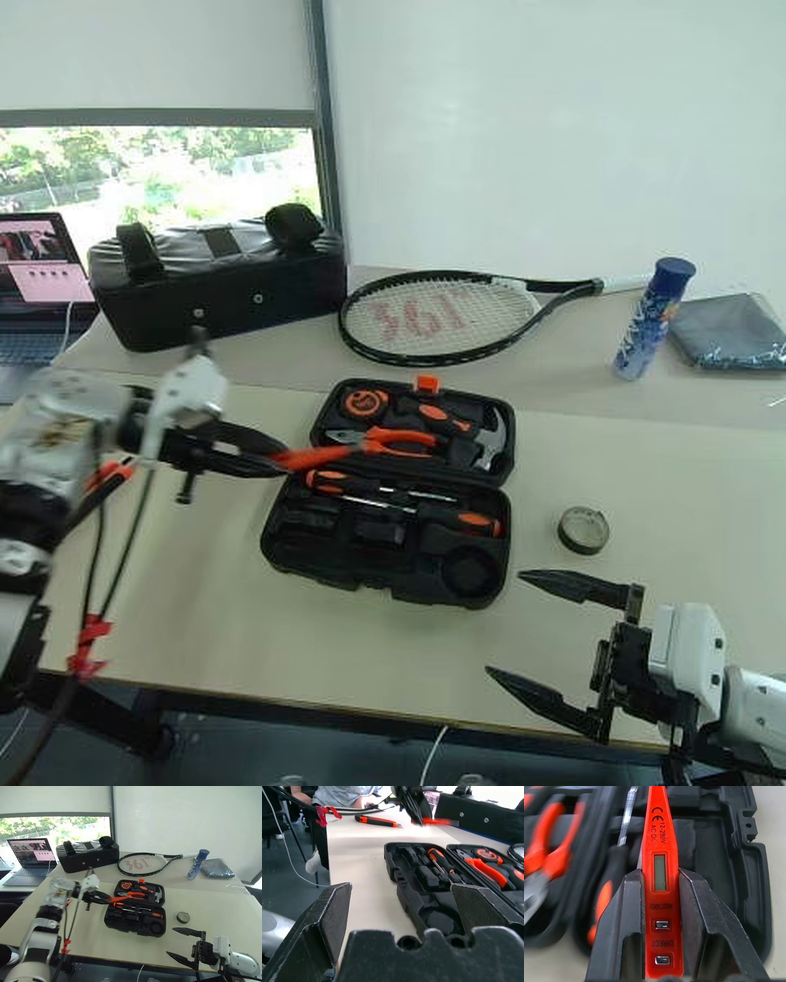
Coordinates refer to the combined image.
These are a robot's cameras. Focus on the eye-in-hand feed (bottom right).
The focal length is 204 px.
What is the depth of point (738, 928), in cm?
6.0
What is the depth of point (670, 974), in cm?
8.7
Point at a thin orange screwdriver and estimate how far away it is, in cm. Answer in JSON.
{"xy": [656, 870], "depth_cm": 9.2}
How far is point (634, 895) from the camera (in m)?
0.071
